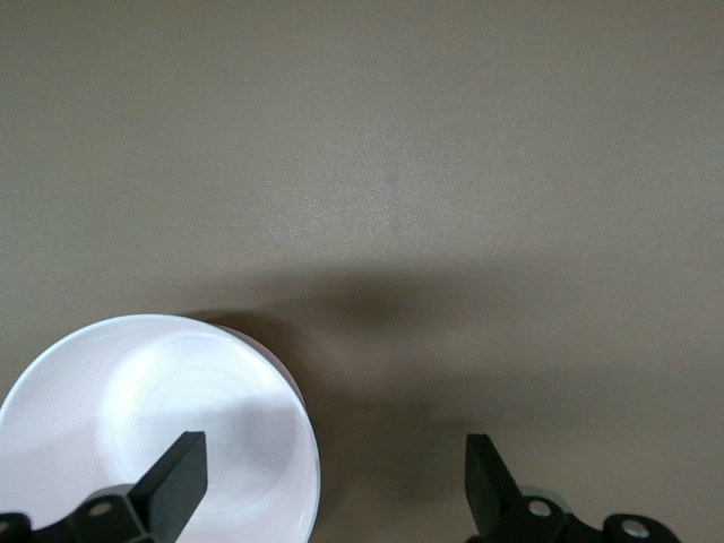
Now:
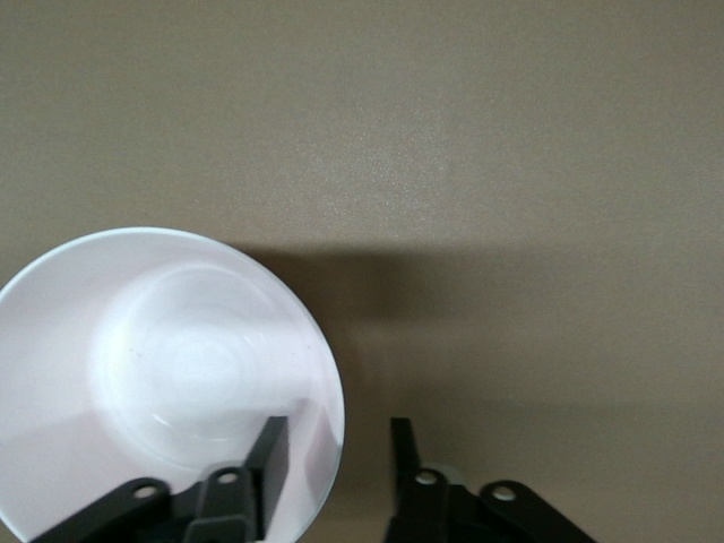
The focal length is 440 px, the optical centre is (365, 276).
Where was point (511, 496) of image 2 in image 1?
on the gripper
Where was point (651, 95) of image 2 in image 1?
[559, 137]
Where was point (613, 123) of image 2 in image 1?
[530, 165]
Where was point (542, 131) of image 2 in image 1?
[469, 180]
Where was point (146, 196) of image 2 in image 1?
[132, 279]
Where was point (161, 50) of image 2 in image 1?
[132, 153]
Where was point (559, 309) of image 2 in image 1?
[507, 333]
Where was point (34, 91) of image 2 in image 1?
[28, 201]
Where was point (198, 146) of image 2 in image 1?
[173, 230]
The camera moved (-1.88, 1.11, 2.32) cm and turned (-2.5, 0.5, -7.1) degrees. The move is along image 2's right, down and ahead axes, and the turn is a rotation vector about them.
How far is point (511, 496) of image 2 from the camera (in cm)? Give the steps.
Match in image 1: it moves with the camera, so can't triangulate
Estimated depth: about 10.5 cm
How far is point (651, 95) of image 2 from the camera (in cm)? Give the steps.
Match in image 1: (559, 137)
Lens distortion: small
With the camera's turn undone = (559, 137) rotated by (2.5, -0.5, 7.1) degrees = (574, 141)
Shift in x = 574 - 651 = -77 px
Pixels from centre = 574 - 365 = 209 px
Depth = (focal length * move right - pixels from centre * move ahead) / shift = (440 * (-1.88) - 209 * 2.32) / (-77) = (-827.2 - 484.88) / (-77) = -1312.08 / (-77) = 17.0 cm
